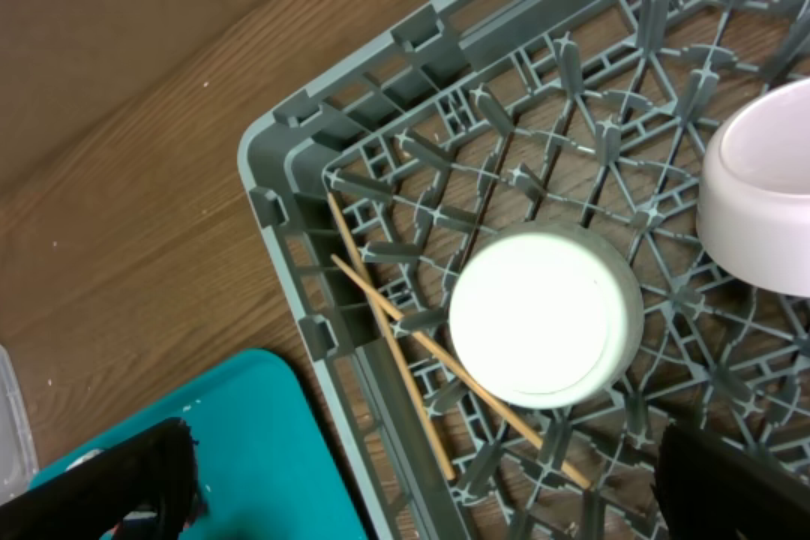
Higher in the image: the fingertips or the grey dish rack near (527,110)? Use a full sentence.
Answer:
In the image, the grey dish rack near (527,110) appears higher than the fingertips.
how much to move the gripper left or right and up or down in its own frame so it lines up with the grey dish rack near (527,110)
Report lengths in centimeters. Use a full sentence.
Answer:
The sideways and vertical offset from the gripper's axis to the grey dish rack near (527,110) is 7.3 cm right and 2.8 cm up.
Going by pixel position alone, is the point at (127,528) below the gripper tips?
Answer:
Yes.
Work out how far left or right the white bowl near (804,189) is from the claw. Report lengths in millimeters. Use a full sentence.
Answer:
Measured sideways from the fingers, the position of the white bowl near (804,189) is 163 mm right.
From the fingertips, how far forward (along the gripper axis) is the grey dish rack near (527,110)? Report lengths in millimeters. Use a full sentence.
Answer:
The fingertips would come level with the grey dish rack near (527,110) after a forward move of 303 mm.
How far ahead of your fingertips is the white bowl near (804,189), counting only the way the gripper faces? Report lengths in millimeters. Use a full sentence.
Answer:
For the fingertips to be even with the white bowl near (804,189), the arm must advance 132 mm.
